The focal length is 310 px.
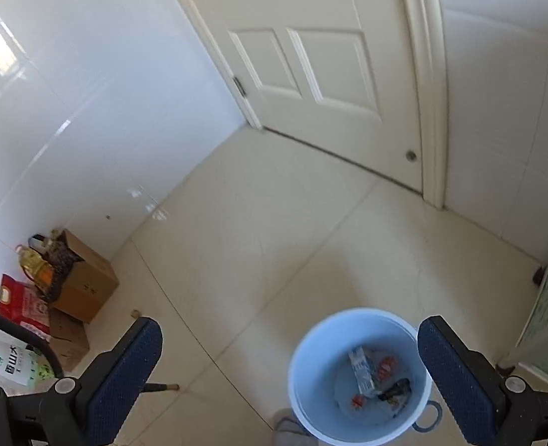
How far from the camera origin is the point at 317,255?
956 millimetres

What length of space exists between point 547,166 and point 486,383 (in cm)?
65.6

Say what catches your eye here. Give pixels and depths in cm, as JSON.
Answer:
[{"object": "blue bucket", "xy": [310, 394], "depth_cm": 55.2}, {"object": "small carton", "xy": [362, 372], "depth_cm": 63.0}]

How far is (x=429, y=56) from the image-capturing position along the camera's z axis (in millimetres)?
504

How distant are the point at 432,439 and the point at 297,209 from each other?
2.768ft

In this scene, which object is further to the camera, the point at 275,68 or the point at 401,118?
the point at 275,68

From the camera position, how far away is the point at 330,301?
855mm

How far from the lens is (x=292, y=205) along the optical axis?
110.9cm

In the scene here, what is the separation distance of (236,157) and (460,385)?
1.388 metres

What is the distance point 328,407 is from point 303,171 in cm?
85.3

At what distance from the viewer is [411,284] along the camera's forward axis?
78.8 centimetres

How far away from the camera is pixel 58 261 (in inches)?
40.01

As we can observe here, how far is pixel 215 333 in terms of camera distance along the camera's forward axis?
0.929 meters

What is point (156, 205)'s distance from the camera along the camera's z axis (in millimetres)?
1409

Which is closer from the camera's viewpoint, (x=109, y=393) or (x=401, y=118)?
(x=109, y=393)

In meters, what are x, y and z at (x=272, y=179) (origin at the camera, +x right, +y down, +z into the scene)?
(-0.005, -0.173, 1.222)

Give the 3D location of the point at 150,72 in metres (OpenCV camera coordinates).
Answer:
(-0.516, -0.621, 1.099)

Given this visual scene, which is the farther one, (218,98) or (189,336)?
(218,98)
